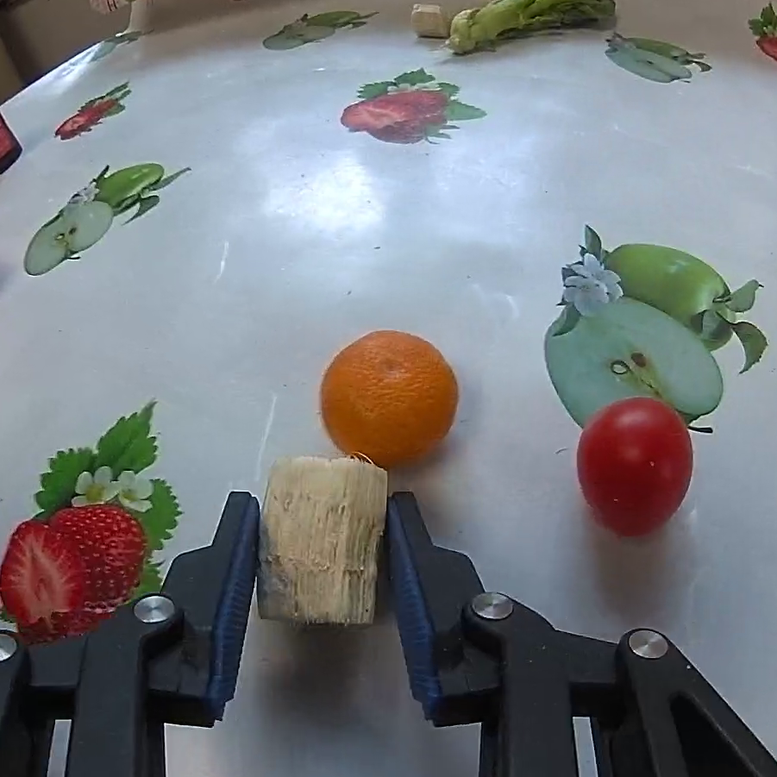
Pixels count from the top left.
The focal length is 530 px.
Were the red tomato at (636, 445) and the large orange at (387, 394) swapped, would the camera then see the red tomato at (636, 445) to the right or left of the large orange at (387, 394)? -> Left.
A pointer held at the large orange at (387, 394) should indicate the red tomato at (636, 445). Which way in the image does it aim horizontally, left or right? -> Right.
